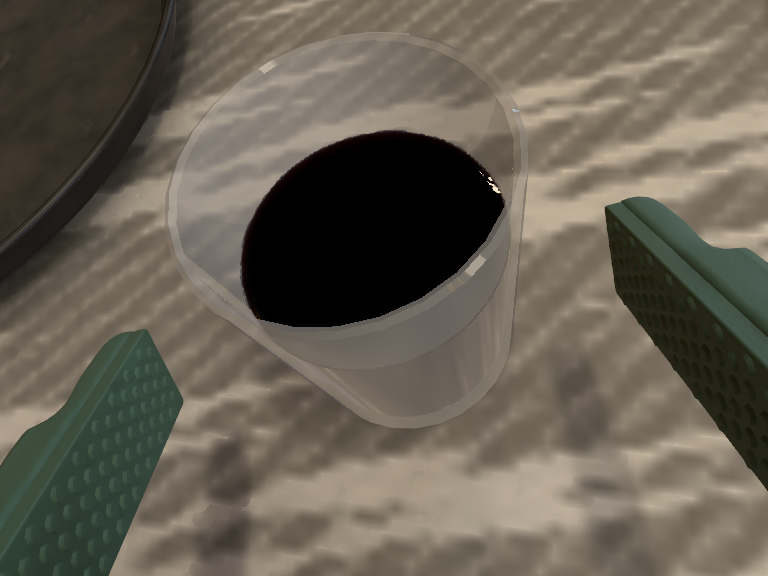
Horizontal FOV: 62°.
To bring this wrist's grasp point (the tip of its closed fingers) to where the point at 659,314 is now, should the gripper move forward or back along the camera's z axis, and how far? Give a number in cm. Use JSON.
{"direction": "back", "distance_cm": 2.9}

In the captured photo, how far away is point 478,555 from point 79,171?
216 millimetres

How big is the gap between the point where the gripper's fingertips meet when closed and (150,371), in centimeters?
5.3

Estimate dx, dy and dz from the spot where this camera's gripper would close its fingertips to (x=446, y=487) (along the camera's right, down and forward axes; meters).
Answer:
(0.021, 0.058, 0.056)

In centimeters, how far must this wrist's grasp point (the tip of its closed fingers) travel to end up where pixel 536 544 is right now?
9.5

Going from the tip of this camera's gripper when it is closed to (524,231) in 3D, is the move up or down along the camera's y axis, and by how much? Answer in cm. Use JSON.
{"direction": "up", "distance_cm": 2.6}

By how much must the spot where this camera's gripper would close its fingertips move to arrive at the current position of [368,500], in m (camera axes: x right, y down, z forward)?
(-0.004, 0.063, 0.059)

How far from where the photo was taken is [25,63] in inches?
13.54

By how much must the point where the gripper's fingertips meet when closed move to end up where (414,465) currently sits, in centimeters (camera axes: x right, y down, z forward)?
(1.1, 5.2, 6.1)

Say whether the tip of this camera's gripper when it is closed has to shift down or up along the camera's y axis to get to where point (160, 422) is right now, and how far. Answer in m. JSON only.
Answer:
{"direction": "down", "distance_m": 0.025}

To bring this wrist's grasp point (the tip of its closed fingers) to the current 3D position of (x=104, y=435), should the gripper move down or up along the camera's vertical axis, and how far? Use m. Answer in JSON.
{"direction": "down", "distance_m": 0.023}

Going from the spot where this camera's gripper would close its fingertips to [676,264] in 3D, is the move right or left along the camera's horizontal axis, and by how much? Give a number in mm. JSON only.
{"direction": "right", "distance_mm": 50}

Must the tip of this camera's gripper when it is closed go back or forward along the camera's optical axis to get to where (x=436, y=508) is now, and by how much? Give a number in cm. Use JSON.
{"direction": "forward", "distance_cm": 5.4}

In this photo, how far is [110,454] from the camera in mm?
121

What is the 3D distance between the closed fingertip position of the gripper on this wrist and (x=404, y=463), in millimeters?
81

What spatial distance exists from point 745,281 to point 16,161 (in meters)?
0.321

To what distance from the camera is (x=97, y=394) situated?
12.4 centimetres

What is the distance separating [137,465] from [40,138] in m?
0.246

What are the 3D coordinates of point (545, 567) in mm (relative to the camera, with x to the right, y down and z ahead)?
(47, 81, 186)

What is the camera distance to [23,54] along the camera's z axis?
0.348 metres
